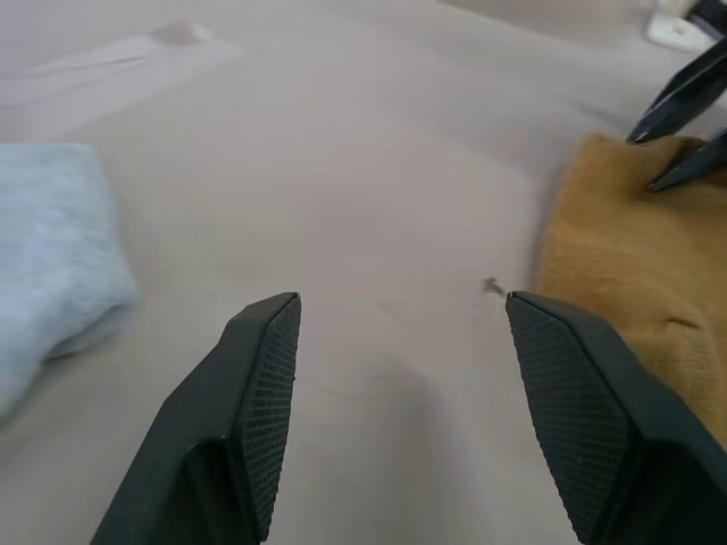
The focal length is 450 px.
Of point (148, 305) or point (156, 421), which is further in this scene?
point (148, 305)

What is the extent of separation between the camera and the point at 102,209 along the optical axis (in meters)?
0.144

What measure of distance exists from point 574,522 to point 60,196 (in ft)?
0.526

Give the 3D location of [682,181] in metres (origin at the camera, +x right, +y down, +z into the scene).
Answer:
(0.139, -0.041, 0.190)

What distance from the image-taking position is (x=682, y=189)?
0.194m

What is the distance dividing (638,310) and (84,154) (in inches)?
7.83

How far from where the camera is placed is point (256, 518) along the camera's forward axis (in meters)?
0.066

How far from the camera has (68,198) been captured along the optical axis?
140 mm

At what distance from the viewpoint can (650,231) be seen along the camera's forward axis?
171mm

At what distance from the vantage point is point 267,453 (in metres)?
0.072

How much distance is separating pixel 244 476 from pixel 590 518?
52mm

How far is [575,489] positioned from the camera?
7.2 centimetres

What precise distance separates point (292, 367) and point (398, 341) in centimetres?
4.0

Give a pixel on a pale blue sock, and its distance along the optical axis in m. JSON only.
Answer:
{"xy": [46, 251], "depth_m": 0.124}

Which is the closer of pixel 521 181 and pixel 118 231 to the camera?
pixel 118 231

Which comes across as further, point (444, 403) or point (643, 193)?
point (643, 193)

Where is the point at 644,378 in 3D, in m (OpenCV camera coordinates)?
(0.041, 0.015, 0.065)

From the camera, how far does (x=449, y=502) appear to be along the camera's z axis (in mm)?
103
